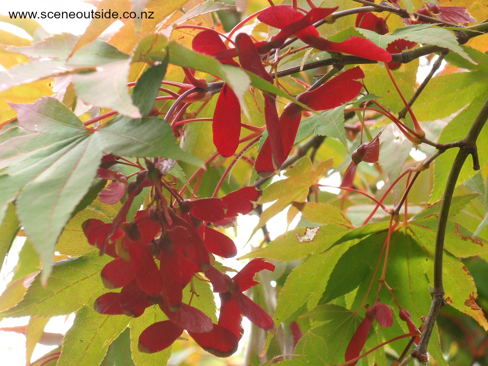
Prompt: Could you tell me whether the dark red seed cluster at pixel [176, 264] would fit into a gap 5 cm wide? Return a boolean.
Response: False

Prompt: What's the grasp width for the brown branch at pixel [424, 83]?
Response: Looks like 0.2 cm.

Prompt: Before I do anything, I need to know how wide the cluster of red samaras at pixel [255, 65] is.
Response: 5.3 cm

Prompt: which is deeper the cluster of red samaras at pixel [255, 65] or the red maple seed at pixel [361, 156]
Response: It's the red maple seed.

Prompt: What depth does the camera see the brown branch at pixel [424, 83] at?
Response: Approximately 25.3 cm.

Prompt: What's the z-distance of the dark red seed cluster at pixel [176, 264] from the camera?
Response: 19.1 cm, roughly.

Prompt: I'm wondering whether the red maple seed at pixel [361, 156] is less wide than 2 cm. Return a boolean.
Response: True

